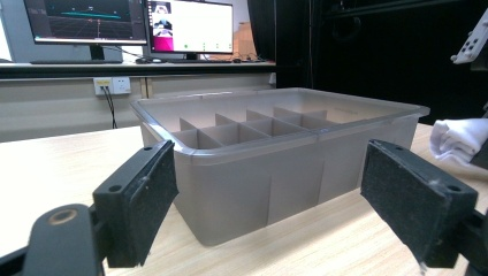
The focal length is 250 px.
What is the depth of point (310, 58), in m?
1.397
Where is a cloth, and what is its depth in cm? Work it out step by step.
Location: (458, 135)
Edge pixels: (458, 120), (458, 165)
Size in the image = 165 - 120 = 45 px
Physical size ≈ 5.2 cm
Distance from the camera = focal length · physical size / size in the image = 250 · 5.2 / 45 = 28.9 cm
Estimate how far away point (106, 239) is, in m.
0.065
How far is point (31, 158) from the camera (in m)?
0.346
